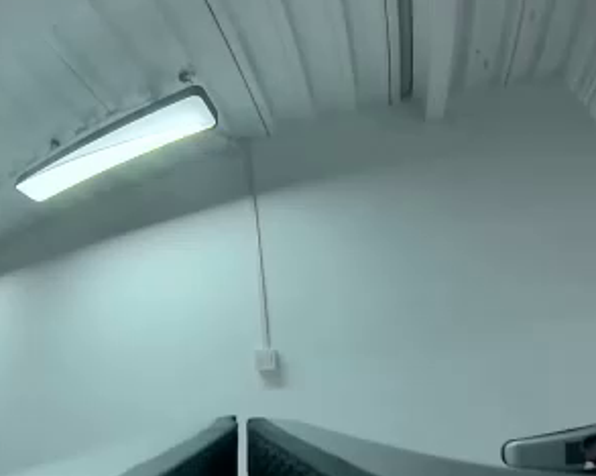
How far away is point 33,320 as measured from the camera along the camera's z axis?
5.443 feet

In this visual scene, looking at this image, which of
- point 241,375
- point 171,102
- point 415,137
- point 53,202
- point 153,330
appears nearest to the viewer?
point 171,102

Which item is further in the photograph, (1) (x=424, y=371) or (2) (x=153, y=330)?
(2) (x=153, y=330)

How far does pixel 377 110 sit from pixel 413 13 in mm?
578

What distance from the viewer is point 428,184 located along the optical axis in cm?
147.7

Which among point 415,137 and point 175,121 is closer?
point 175,121

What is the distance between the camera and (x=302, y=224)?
1522 mm

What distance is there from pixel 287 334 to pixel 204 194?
0.976m

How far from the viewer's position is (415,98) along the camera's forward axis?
173.6 cm

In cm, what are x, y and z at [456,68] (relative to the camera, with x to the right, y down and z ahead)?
(90.3, -93.8, 157.2)

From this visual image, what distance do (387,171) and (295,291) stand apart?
0.758 m

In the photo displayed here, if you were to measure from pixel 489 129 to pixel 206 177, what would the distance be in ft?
5.344

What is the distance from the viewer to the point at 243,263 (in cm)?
149.5

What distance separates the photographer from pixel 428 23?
1.298m

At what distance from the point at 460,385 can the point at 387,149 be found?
45.72 inches

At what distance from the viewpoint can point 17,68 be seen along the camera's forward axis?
1.032 m

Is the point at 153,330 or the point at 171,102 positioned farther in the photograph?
the point at 153,330

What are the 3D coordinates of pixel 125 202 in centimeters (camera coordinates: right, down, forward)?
(-119.2, -26.8, 191.7)

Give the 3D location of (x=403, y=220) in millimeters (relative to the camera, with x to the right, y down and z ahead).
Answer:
(488, -82, 1421)

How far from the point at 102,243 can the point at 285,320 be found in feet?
4.545

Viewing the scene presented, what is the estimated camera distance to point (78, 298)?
164.7cm

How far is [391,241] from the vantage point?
4.557ft

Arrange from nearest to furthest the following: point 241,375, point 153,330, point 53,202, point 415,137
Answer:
point 241,375 < point 153,330 < point 415,137 < point 53,202
